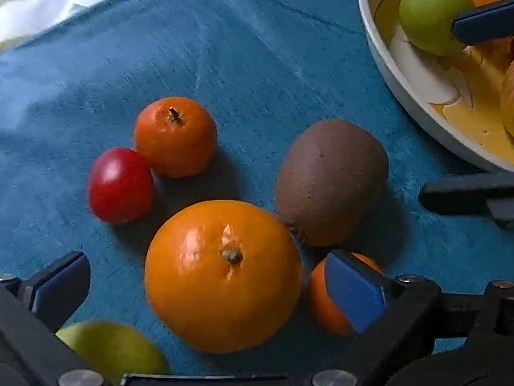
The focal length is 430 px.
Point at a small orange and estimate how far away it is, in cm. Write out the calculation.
Position in the image: (174, 138)
Opposite edges: (133, 137), (216, 137)
Size in the image = 216 - 133 = 83 px
Real size: about 3.9 cm
Depth = focal length * real size / size in the image = 430 * 3.9 / 83 = 20.2 cm
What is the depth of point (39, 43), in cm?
24.4
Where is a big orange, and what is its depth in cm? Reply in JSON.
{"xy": [223, 276], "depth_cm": 14.3}
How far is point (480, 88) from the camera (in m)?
0.255
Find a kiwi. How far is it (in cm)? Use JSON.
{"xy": [331, 180], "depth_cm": 18.2}
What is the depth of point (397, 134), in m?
0.232
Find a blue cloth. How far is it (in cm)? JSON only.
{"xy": [262, 60], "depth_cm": 25.0}
